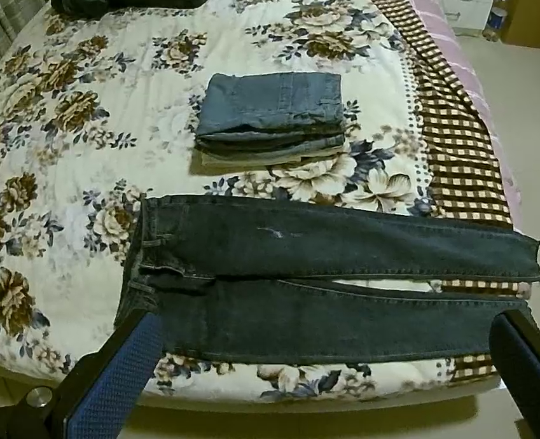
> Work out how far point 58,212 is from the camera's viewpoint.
The camera is 86.3 centimeters from point 58,212.
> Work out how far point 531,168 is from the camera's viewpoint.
The camera is 135.4 centimeters from point 531,168.
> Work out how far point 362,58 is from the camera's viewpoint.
The camera is 99.1 centimeters from point 362,58.
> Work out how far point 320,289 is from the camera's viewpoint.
The camera is 72.0 centimeters from point 320,289.
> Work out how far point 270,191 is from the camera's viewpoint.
The camera is 82.6 centimeters from point 270,191.
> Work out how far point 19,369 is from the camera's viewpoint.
The camera is 73.1 centimeters from point 19,369.
